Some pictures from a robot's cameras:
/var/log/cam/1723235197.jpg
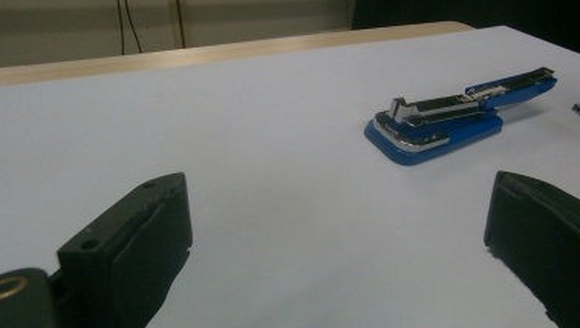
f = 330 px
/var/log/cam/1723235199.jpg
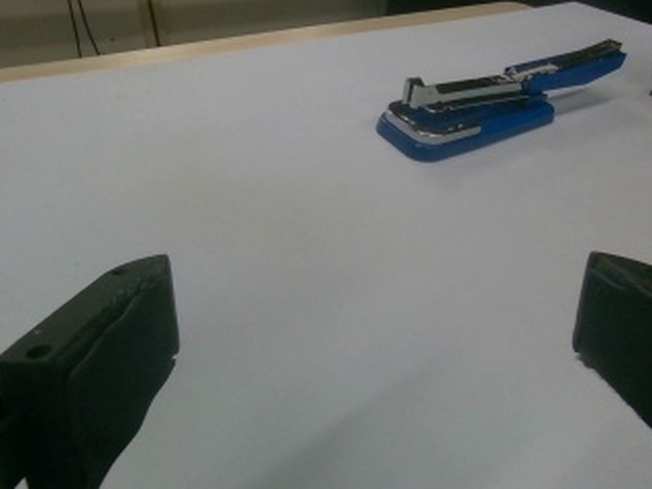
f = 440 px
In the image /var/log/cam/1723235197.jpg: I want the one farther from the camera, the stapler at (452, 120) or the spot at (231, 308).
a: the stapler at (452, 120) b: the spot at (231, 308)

a

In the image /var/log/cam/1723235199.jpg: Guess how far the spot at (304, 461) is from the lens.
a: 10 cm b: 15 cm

b

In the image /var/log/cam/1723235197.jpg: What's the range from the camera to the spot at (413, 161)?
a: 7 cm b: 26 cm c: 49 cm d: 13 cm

b

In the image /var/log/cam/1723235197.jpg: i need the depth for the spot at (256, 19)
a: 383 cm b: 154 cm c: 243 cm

b

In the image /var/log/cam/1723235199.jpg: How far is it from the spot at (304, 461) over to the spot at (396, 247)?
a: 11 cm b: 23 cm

a

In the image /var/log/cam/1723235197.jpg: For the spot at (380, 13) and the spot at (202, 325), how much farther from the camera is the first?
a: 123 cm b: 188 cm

a

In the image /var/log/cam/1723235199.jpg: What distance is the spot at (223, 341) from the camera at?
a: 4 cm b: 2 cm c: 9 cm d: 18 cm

d

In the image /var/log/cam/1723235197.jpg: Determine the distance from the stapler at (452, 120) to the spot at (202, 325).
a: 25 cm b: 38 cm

a

